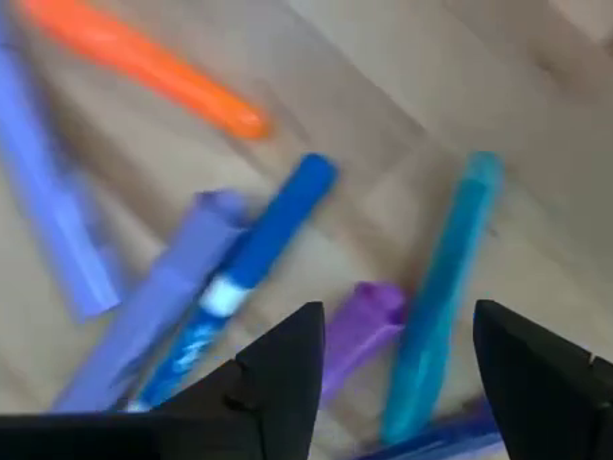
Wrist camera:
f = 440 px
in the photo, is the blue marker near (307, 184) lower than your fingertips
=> No
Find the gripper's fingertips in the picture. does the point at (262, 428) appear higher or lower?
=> Lower
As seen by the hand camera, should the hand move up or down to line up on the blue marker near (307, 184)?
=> up
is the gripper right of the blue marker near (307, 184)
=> Yes
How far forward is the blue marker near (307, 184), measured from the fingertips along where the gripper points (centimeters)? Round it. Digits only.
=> 3
